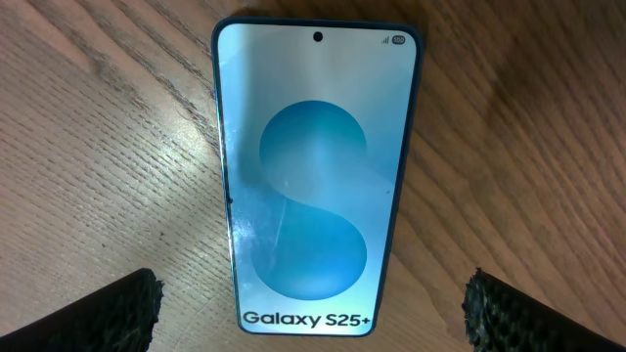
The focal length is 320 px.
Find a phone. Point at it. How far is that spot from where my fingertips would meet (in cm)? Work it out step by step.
Where the fingertips would meet: at (312, 288), depth ≈ 9.5 cm
Phone: at (318, 77), depth ≈ 11.6 cm
Ahead = object depth − fingertip depth = 11.6 − 9.5 = 2.1 cm
Right of the fingertips ≈ 0.2 cm
Down from the fingertips ≈ -7.0 cm
Distance = √(ahead² + right² + down²) = √(2.1² + 0.2² + (-7.0)²) = 7.3 cm
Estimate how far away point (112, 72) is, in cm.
12.2
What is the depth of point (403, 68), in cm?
11.5
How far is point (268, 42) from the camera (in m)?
0.110
